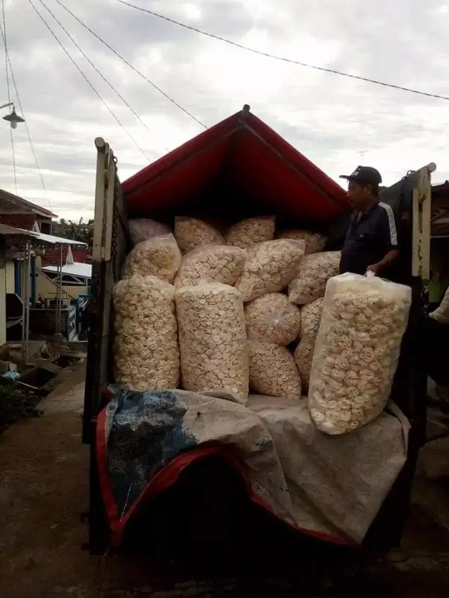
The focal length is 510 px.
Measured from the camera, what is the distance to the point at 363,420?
2002 millimetres

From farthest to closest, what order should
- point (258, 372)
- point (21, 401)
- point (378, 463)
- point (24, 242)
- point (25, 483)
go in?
point (24, 242)
point (21, 401)
point (25, 483)
point (258, 372)
point (378, 463)

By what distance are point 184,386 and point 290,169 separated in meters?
1.26

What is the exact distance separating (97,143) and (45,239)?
25.5ft

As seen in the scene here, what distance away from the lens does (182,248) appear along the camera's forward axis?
293 cm

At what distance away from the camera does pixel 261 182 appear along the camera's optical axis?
9.68ft

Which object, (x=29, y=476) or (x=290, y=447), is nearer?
(x=290, y=447)

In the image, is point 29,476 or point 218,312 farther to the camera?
point 29,476

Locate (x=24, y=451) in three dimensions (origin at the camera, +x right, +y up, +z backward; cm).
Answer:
(-167, -127, -427)

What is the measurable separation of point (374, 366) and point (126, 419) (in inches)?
38.4

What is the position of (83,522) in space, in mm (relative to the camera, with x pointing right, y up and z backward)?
(-822, -1307, -2982)

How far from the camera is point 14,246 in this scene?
9.70 meters

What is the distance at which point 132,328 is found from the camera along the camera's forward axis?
229 centimetres

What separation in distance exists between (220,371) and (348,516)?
78 centimetres

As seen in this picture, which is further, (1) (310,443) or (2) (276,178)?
(2) (276,178)

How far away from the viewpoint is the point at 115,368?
236cm

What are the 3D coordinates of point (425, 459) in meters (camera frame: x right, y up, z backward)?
(1.67, -1.34, -4.25)

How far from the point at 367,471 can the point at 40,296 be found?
46.9 feet

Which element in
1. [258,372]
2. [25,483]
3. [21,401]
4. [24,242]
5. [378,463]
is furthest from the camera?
[24,242]

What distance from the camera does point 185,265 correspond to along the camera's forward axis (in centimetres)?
266

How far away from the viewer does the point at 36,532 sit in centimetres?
289

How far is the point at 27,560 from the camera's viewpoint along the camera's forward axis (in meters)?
2.59

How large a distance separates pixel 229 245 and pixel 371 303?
3.69ft
